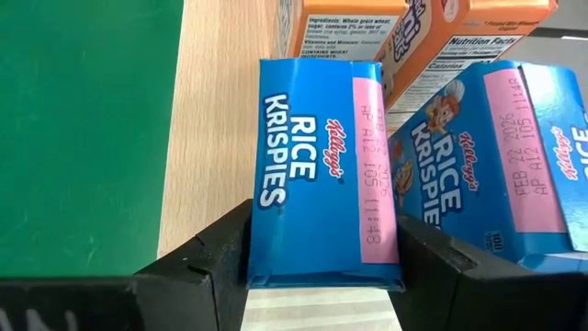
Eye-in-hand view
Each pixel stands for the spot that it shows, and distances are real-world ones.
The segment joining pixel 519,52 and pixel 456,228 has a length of 190.8 cm.
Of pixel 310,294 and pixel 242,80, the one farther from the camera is pixel 242,80.
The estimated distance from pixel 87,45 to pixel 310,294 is 42.2 cm.
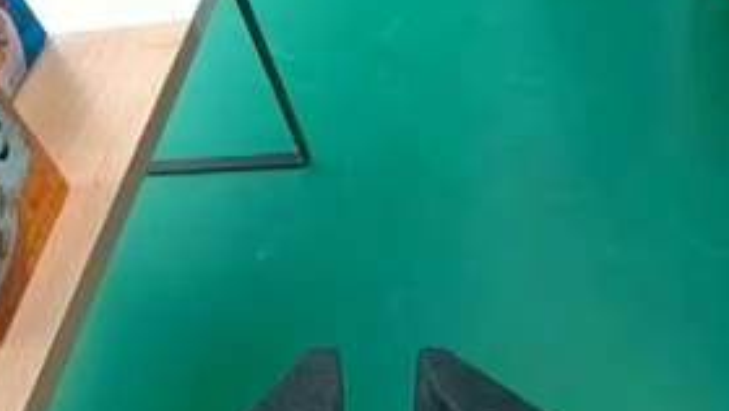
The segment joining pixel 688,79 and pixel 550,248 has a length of 13.5 cm.
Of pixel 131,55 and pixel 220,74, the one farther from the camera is pixel 220,74.
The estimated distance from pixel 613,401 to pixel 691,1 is 26.8 cm.
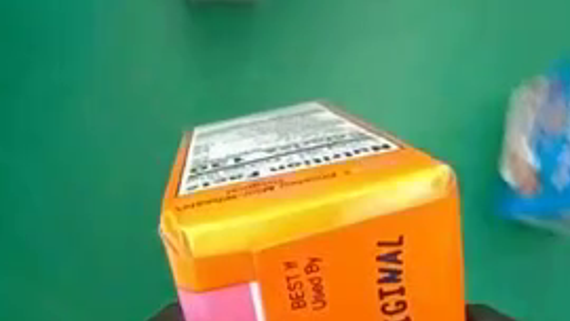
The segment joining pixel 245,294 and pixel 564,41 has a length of 36.0 cm.
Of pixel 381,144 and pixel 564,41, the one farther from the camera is pixel 564,41.
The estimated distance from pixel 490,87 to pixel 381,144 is 29.9 cm.
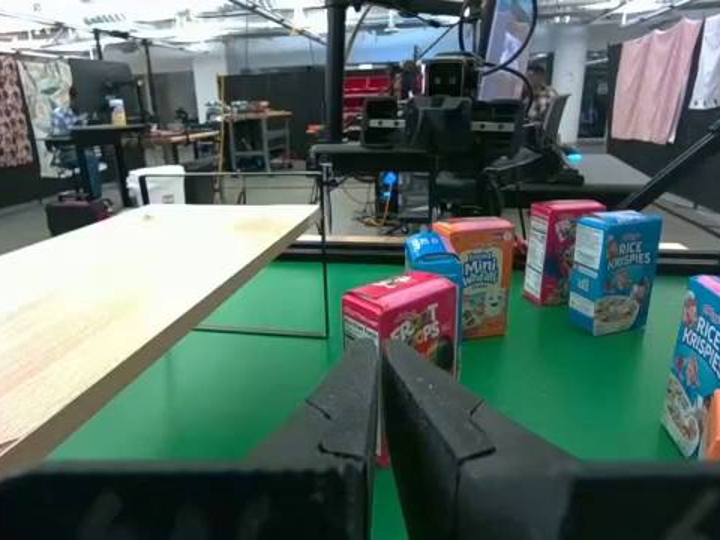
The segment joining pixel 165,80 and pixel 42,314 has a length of 518.9 cm.
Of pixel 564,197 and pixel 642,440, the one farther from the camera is pixel 564,197.
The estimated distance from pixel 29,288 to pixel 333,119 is 106.0 cm.
